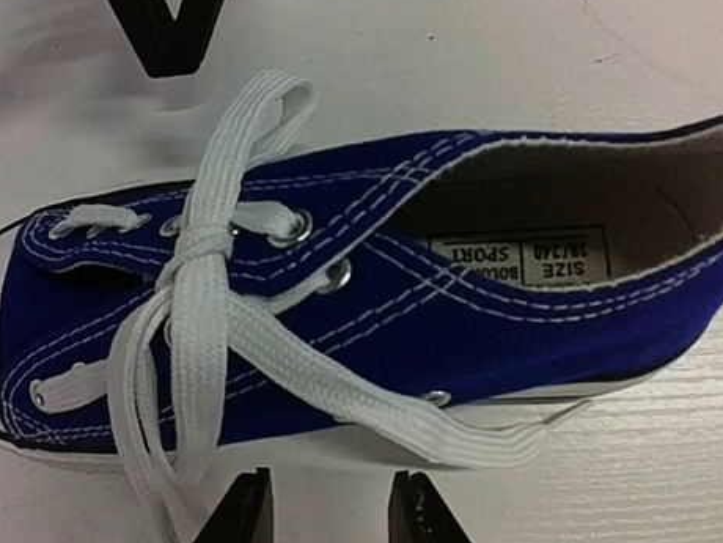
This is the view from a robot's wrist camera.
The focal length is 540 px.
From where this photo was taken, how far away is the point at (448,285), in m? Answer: Roughly 0.095 m.
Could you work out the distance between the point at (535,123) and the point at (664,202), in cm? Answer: It comes to 5.5 cm.
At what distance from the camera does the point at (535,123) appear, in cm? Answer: Depth: 17.1 cm.
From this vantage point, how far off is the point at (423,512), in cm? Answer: 8.0 cm or so.
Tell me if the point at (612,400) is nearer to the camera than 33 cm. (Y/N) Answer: Y
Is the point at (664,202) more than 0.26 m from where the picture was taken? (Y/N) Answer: N
